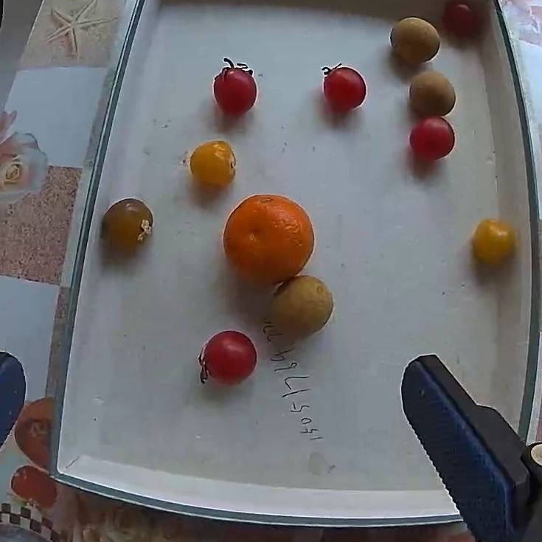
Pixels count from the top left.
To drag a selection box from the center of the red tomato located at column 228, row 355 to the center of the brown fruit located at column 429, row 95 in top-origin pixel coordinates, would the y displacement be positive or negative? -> negative
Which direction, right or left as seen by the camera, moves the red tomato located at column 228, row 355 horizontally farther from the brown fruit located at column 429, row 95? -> left
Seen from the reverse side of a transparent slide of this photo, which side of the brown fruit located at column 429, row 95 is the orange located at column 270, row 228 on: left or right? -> right
